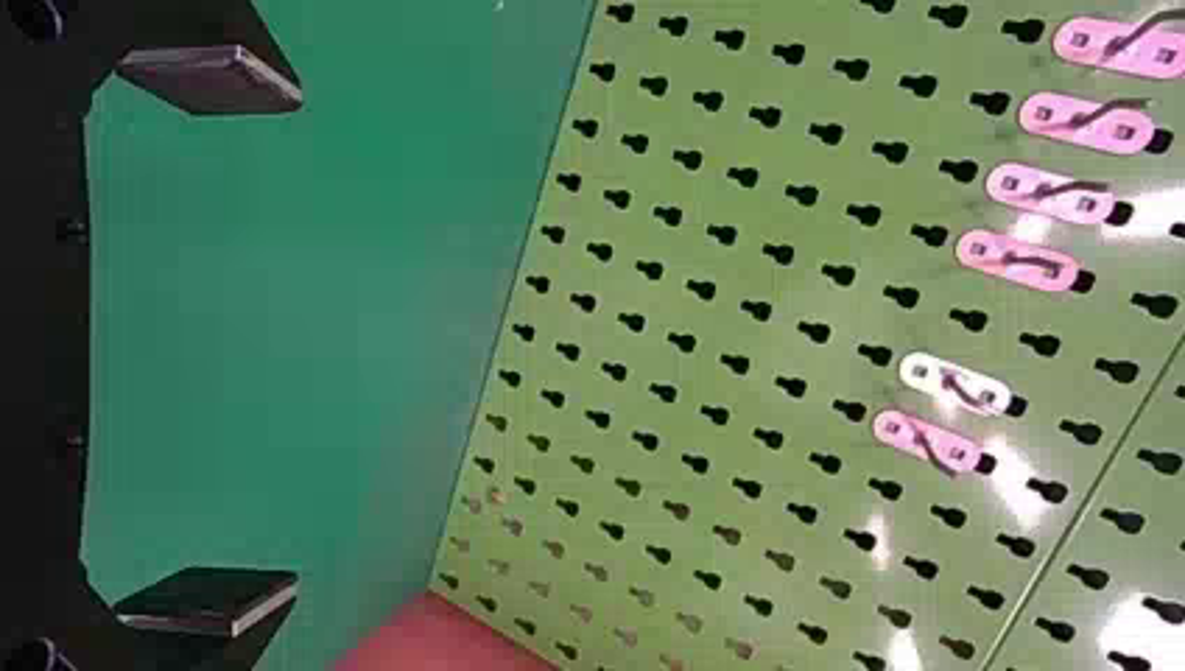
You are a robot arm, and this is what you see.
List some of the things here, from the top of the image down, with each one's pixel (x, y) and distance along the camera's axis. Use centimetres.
1. green pegboard: [809, 353], 57.2 cm
2. green pegboard: [1110, 599], 50.4 cm

